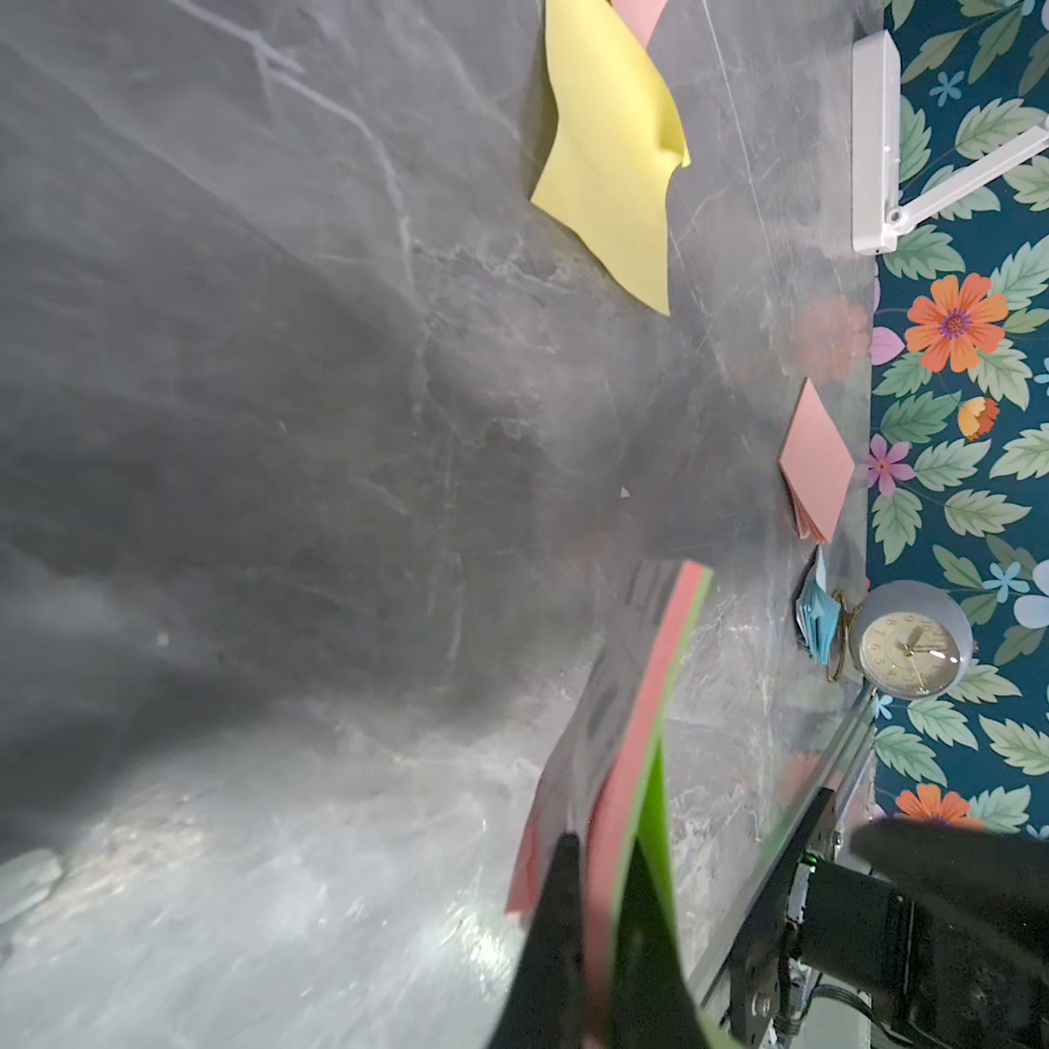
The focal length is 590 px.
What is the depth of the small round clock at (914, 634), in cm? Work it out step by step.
Physical span ≈ 8.7 cm
Opposite edges: (866, 676), (954, 601)
Apparent span = √((954 − 866)² + (676 − 601)²) = 116 px
Depth = focal length × physical span ÷ apparent span = 590 × 8.7 ÷ 116 = 44.2 cm
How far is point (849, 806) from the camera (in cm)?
55.6
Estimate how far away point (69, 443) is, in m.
0.089
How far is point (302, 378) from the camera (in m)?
0.118
